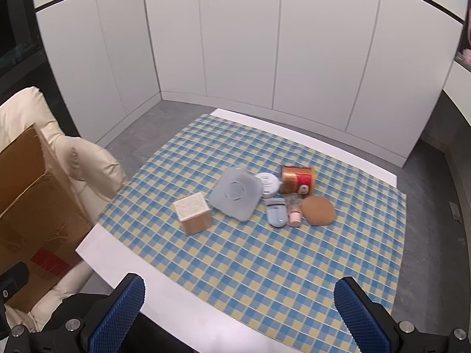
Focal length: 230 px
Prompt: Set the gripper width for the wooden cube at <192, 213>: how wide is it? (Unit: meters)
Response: approx. 0.051 m

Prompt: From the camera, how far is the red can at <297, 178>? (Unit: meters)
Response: approx. 0.396 m

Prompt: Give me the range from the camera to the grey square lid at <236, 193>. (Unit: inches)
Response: approx. 15.3 in

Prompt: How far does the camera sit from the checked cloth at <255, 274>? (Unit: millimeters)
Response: approx. 346 mm

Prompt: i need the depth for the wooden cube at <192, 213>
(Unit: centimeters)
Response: approx. 34.9 cm

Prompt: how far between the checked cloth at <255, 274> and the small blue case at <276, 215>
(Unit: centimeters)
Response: approx. 11.0 cm

